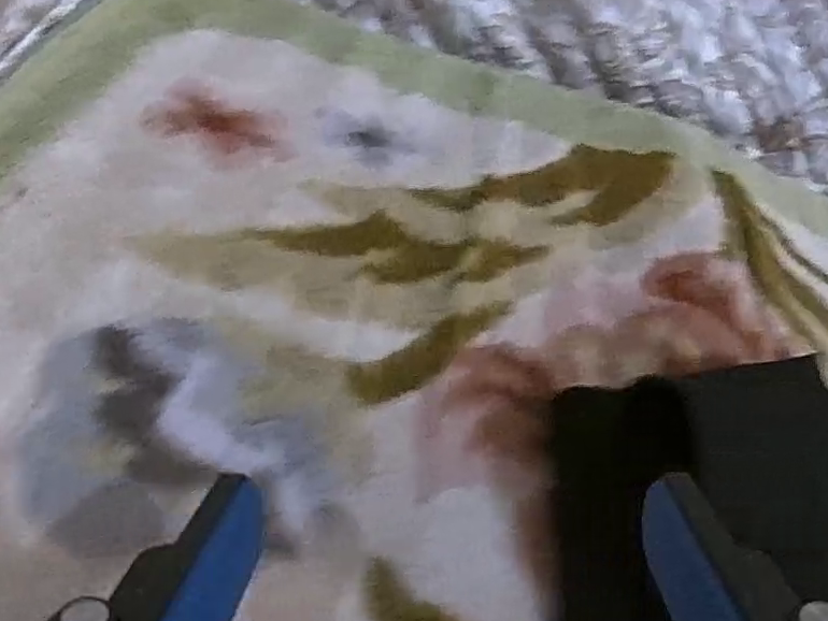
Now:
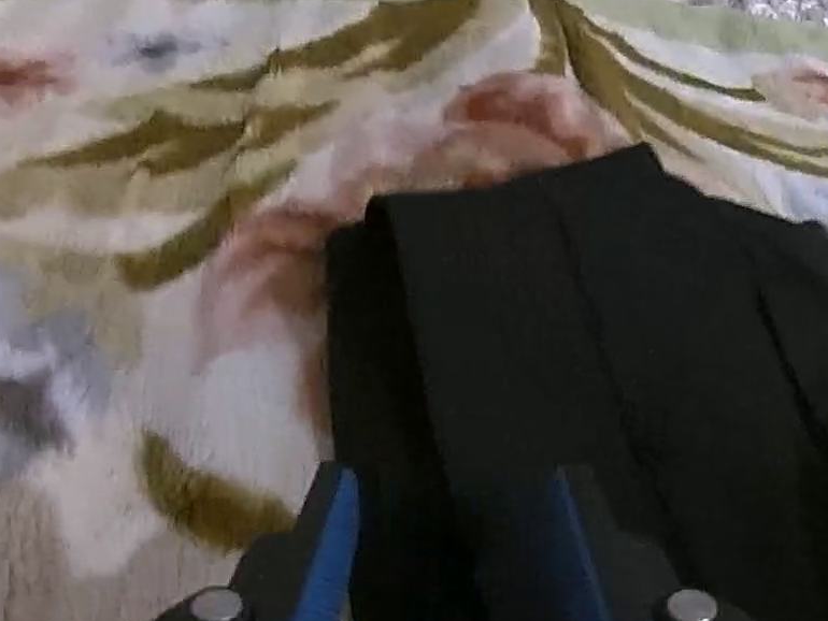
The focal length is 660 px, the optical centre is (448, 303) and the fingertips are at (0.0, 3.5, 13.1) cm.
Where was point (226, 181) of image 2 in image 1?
[445, 306]
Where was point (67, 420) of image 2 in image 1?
[294, 531]
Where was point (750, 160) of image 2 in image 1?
out of view
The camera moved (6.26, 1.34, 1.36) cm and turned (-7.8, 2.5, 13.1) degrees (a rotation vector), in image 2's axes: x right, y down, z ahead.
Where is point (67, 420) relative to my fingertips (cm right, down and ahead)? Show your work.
Match in image 1: (294, 531)
Lens distortion: too large to triangulate
Depth ≈ 14.4 cm
Right of the camera ≈ -9.6 cm
Down from the camera ≈ 2.9 cm
Offset = (right, down, depth) - fingertips = (-9.6, 2.9, 14.4) - (0.0, 3.5, 13.1) = (-9.6, -0.6, 1.3) cm
Would closing now pinch that exact spot? no
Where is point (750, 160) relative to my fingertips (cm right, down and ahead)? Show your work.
Match in image 1: out of view, so can't triangulate
Depth ≈ 28.0 cm
Right of the camera ≈ 14.1 cm
Down from the camera ≈ -6.7 cm
Offset = (right, down, depth) - fingertips = (14.1, -6.7, 28.0) - (0.0, 3.5, 13.1) = (14.1, -10.2, 14.9) cm
Would closing now pinch that exact spot? no
